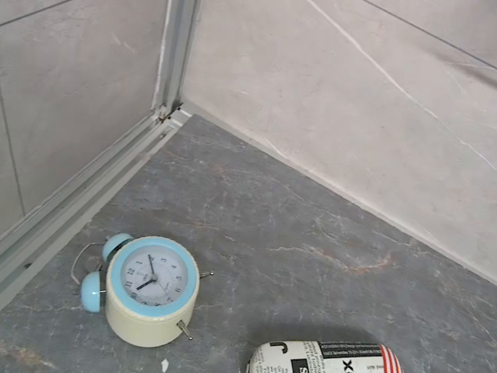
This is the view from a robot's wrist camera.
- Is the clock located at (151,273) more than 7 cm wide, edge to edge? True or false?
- true
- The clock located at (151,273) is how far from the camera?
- 33.5 cm
